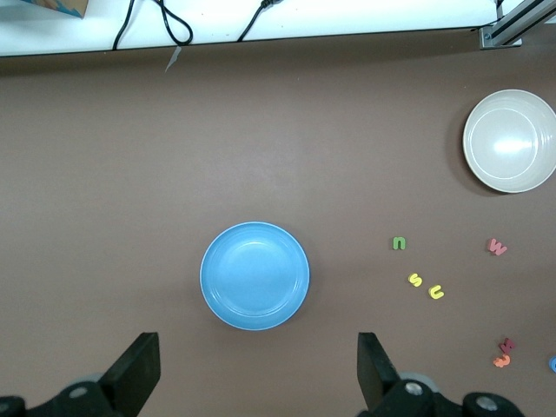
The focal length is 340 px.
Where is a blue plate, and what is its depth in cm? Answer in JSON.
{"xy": [254, 274], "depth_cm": 62.9}
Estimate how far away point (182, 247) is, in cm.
62.9
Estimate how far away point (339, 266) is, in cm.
64.4
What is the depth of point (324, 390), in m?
0.644
